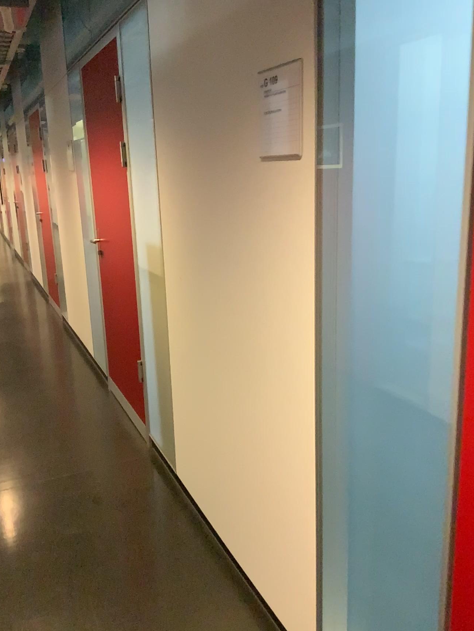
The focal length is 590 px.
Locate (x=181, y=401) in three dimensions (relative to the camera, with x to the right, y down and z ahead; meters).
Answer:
(-0.24, 0.38, 2.57)

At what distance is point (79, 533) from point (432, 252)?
6.45 ft

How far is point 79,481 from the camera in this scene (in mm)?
2871

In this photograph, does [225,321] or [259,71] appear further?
[225,321]

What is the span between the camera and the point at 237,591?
6.86 ft

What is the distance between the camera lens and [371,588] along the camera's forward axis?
5.00 feet

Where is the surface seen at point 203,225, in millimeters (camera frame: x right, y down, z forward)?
(-116, -316, 2048)

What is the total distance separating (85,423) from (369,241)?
2.61 meters

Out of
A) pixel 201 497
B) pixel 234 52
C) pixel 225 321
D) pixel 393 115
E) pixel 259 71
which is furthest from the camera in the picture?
pixel 201 497

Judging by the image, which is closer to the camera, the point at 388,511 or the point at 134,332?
the point at 388,511

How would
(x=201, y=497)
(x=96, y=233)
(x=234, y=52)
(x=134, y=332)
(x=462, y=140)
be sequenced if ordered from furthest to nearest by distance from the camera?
(x=96, y=233) > (x=134, y=332) > (x=201, y=497) > (x=234, y=52) > (x=462, y=140)

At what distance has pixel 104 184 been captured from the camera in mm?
3671

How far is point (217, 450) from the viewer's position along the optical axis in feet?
7.24

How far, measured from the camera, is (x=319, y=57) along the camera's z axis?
4.22ft

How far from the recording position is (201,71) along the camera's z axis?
189 cm

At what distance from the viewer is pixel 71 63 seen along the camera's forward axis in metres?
4.05

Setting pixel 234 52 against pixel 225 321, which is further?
pixel 225 321

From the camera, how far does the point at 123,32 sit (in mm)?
2692

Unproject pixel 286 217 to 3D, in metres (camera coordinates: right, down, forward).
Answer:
(0.13, -0.25, 1.49)

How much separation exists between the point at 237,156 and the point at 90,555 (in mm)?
1633

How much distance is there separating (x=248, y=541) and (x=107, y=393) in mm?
2204

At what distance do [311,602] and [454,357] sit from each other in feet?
3.25

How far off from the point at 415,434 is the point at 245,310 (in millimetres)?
693
